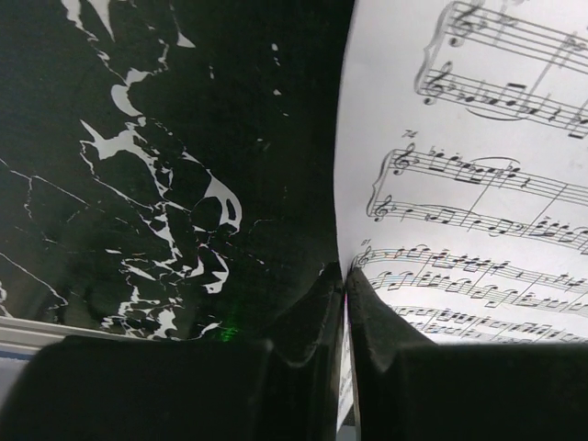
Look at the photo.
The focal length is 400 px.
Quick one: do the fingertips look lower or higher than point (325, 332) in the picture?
Higher

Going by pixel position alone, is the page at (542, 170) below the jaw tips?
No

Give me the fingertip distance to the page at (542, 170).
Approx. 76 mm

